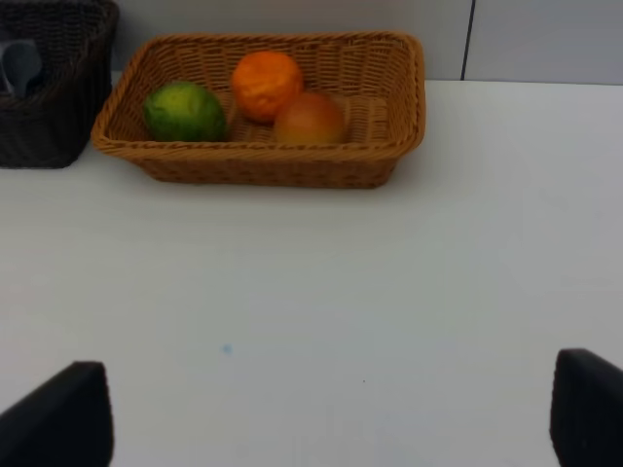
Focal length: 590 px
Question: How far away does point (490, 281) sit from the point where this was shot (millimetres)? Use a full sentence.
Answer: The distance from the camera to point (490, 281) is 483 millimetres.

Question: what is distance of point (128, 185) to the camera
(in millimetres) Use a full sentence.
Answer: Relative to the camera, point (128, 185) sits at a depth of 584 millimetres.

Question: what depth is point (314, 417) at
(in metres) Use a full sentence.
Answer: The depth of point (314, 417) is 0.41 metres.

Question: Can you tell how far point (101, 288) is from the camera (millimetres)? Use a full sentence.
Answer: The distance between the lens and point (101, 288) is 495 millimetres.

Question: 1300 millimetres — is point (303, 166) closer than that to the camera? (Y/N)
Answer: Y.

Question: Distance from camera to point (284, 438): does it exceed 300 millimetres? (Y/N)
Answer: Y.

